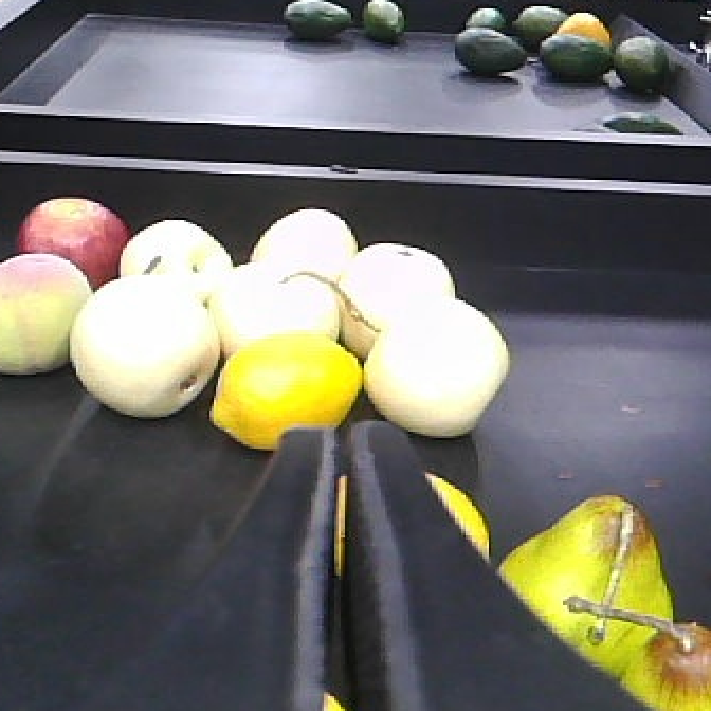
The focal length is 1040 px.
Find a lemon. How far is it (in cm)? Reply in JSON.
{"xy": [290, 379], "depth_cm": 57.6}
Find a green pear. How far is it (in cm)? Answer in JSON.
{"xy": [597, 555], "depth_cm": 41.7}
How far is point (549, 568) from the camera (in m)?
0.424
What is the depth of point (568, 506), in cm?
56.2
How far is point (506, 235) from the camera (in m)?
0.835
